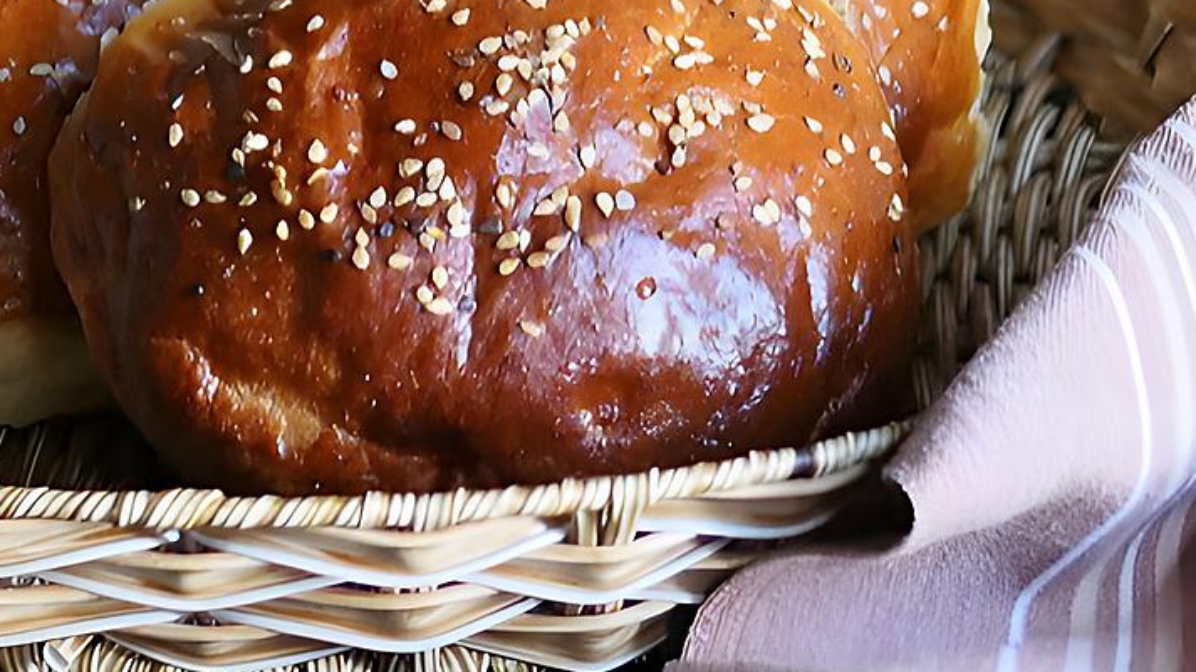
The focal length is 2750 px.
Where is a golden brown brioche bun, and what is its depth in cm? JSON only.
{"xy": [487, 196], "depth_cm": 33.6}
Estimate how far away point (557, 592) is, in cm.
32.1
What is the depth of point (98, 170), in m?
0.351
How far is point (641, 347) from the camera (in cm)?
33.3
